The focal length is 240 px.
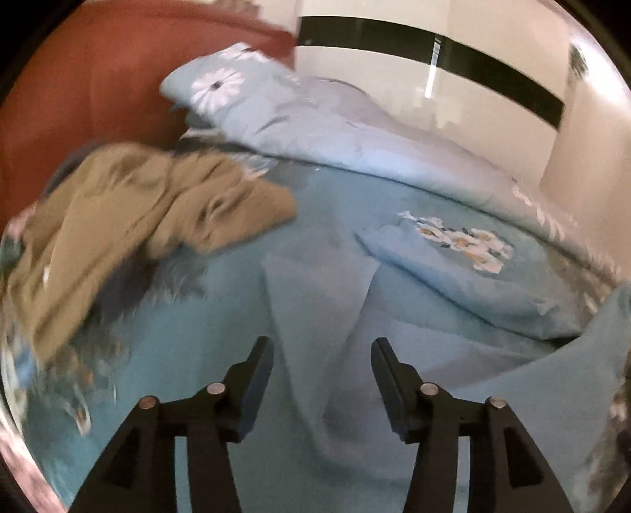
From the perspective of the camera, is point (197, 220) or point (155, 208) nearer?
point (155, 208)

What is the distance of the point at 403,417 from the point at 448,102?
6.005ft

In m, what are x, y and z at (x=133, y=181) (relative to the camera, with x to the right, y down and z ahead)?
(-0.189, -0.099, 0.182)

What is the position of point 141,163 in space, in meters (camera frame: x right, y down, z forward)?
(-0.204, -0.131, 0.204)

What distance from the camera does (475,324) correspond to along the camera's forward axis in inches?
8.22

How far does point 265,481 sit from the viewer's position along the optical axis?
0.103m

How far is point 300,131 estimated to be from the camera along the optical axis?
0.497 metres

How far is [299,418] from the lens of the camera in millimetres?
138

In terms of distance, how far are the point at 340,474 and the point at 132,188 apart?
0.299 m

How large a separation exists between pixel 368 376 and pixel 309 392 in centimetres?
4.5

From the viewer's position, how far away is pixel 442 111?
47.32 inches

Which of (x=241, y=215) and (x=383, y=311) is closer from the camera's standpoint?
(x=383, y=311)

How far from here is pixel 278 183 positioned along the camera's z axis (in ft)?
1.324

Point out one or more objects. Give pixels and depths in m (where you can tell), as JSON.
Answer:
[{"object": "pale blue floral duvet", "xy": [335, 126], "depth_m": 0.558}, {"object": "light blue garment", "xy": [316, 300], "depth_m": 0.216}, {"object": "tan garment", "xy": [138, 221], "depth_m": 0.182}, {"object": "red-brown headboard", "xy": [79, 79]}]

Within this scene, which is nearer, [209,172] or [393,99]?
[209,172]

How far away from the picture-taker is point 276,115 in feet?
1.683

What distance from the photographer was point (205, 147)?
21.41 inches

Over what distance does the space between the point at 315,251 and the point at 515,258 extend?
35.9cm
